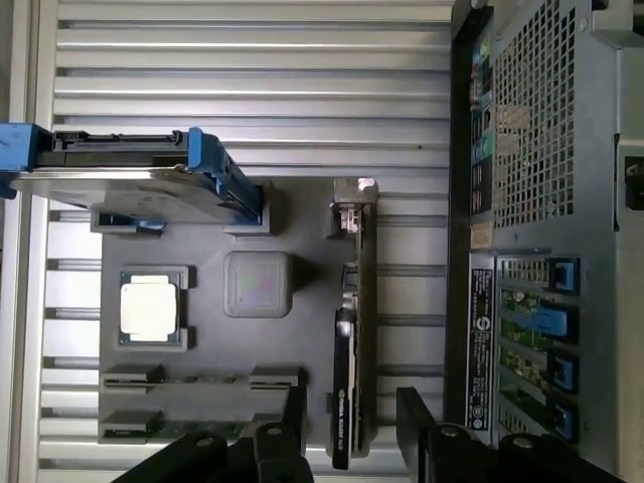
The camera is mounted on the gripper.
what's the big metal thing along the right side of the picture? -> a computer or server chassis
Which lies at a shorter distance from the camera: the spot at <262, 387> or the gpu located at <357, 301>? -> The gpu located at <357, 301>.
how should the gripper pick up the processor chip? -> Hold it lightly by its edges and keep off the contacts underneath.
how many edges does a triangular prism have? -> A triangular prism has nine edges.
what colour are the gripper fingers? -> black
